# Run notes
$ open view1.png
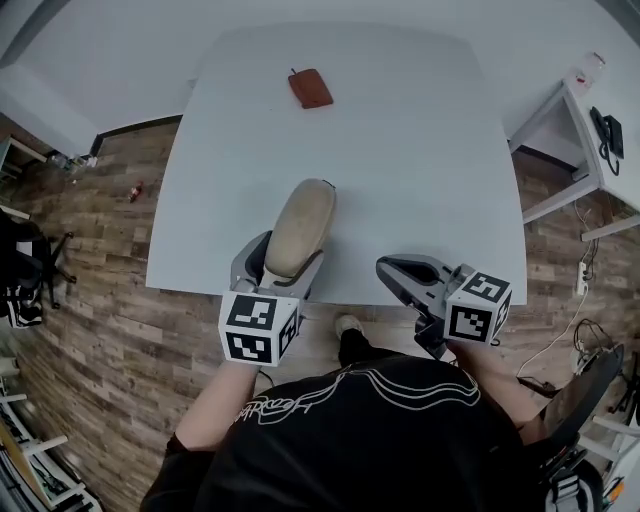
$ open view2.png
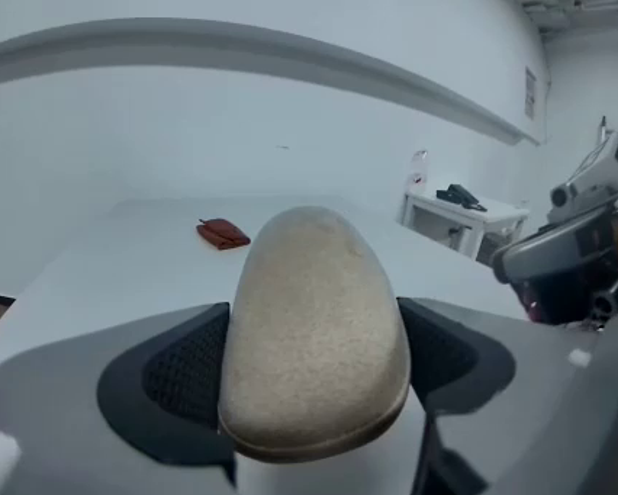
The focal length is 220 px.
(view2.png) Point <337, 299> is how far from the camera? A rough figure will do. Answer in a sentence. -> Measured from the camera, point <337, 299> is 3 inches away.
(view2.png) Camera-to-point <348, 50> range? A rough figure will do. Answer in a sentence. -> The camera sees point <348, 50> at a depth of 27 inches.
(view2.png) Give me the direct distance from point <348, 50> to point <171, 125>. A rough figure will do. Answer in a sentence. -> As the crow flies, point <348, 50> to point <171, 125> is 33 inches.
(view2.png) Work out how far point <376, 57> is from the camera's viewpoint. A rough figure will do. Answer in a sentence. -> Point <376, 57> sits 29 inches from the camera.
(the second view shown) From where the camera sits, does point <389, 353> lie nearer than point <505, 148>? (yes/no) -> yes
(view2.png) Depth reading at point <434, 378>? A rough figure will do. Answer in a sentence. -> Point <434, 378> is at a depth of 3 inches.
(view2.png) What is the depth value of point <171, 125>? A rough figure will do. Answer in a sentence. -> Relative to the camera, point <171, 125> sits at a depth of 29 inches.
